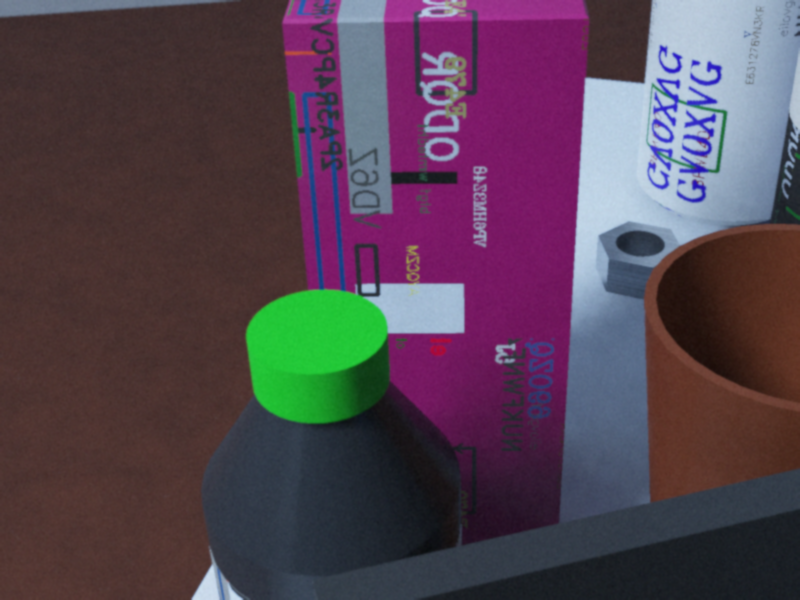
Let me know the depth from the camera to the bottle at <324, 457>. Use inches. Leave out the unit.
9.8
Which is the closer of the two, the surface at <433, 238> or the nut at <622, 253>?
surface at <433, 238>
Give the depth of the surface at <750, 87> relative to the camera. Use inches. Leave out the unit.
19.4
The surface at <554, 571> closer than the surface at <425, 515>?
Yep
